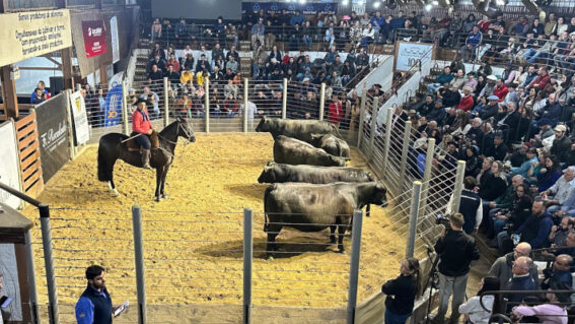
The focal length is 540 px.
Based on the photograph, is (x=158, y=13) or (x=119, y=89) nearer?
(x=119, y=89)

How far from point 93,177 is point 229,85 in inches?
254

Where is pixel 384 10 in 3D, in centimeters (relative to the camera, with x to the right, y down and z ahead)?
(631, -983, 3599)

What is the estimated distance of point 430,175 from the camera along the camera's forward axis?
977 centimetres

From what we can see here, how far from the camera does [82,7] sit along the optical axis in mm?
18252

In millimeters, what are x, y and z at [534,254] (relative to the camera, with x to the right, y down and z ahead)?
(3585, 1342, 8051)

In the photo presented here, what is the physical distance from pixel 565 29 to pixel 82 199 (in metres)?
15.1

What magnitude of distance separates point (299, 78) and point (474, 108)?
8.09 metres

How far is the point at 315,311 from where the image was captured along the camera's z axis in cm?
634

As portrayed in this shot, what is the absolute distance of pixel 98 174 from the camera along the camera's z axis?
38.0 feet

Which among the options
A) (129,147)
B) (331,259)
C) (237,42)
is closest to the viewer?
(331,259)

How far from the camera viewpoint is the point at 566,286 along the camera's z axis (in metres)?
6.38

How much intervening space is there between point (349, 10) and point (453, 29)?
18529 millimetres

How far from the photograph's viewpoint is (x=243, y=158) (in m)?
14.4

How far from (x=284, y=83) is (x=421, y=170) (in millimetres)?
6924

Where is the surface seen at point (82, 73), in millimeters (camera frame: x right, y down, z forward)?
(-6747, -2907, 17662)

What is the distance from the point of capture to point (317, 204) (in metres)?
9.04

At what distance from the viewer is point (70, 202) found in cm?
1097

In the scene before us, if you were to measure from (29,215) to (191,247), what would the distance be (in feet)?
11.8

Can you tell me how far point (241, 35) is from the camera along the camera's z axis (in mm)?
25894

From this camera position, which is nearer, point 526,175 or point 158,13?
point 526,175

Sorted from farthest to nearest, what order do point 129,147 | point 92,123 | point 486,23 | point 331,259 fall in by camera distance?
point 486,23 > point 92,123 > point 129,147 > point 331,259

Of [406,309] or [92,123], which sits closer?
[406,309]
